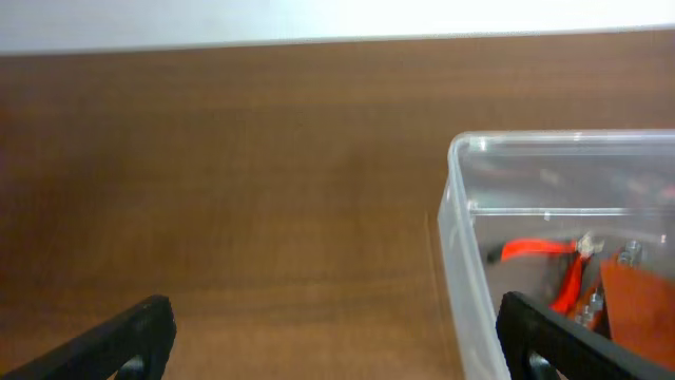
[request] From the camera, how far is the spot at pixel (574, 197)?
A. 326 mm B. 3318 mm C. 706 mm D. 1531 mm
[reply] A
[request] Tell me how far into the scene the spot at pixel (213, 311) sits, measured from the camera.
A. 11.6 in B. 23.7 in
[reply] A
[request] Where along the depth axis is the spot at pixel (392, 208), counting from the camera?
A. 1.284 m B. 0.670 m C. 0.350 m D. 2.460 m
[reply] C
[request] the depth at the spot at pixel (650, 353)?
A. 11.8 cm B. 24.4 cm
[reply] B
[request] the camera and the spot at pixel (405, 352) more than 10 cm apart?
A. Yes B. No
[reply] A
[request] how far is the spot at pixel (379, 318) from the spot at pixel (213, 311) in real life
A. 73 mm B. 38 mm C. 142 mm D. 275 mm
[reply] C
